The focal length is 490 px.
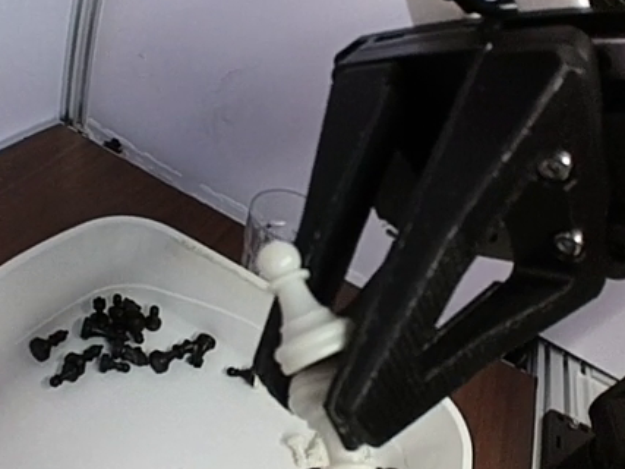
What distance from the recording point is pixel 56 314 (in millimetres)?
371

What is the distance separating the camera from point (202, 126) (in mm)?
610

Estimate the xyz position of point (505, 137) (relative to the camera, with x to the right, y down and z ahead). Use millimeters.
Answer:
(34, -17, 82)

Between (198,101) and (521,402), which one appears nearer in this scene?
(521,402)

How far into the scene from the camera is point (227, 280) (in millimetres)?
396

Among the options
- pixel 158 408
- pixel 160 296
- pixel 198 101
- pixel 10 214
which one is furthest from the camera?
pixel 198 101

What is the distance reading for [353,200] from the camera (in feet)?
0.346

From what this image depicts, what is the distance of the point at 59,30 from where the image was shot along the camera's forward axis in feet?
1.873

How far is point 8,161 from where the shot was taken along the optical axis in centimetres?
52.1

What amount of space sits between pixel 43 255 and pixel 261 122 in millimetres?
315

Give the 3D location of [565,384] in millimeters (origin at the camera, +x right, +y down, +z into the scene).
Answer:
(302, 181, 520)

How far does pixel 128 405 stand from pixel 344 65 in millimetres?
320

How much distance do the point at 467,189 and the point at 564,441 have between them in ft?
1.564

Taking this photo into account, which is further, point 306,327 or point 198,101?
point 198,101

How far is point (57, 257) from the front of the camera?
353 millimetres

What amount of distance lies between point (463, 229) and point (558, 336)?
0.564m

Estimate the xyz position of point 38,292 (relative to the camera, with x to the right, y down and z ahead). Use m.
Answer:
(-0.216, 0.045, 0.347)

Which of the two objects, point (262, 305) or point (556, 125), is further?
point (262, 305)

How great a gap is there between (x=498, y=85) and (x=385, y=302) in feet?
0.152

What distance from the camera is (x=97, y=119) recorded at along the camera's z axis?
0.672 m

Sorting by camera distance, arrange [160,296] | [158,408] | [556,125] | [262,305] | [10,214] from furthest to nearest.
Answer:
[10,214] > [160,296] > [262,305] > [158,408] > [556,125]

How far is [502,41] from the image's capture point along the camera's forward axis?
9.3 cm

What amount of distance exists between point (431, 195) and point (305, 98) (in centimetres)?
48.0
